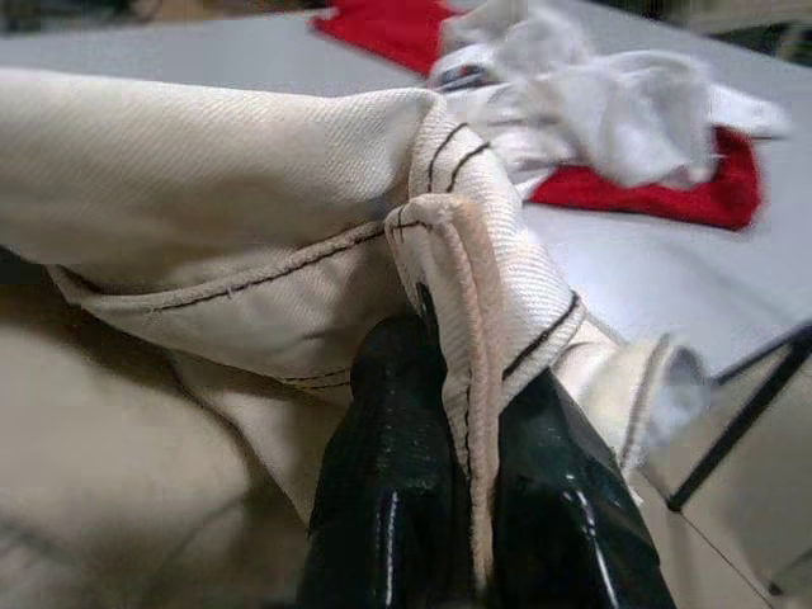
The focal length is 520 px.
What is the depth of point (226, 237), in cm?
8.9
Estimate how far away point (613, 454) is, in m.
0.06
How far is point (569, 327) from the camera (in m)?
0.07
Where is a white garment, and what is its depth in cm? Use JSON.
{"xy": [636, 114], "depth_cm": 34.6}
